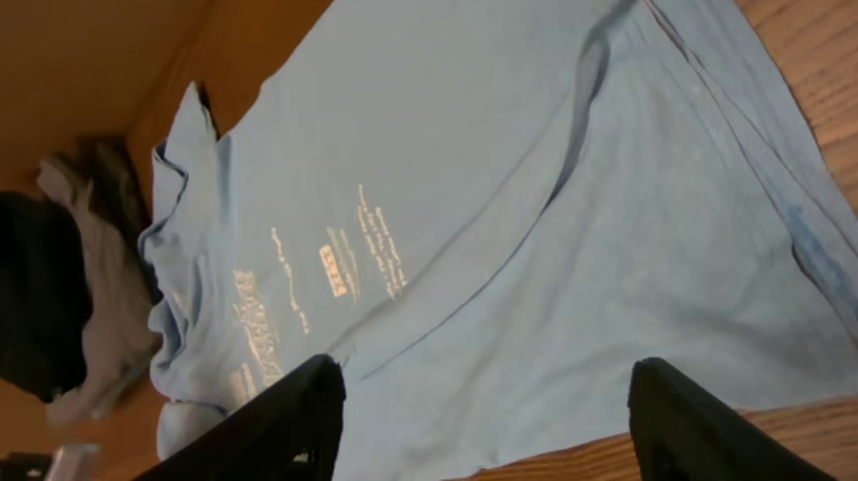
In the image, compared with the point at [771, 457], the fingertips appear higher.
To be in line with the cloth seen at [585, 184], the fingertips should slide 2 inches right.
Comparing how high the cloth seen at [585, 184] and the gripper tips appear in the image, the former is higher.
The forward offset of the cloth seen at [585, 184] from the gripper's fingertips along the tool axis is 7 inches.
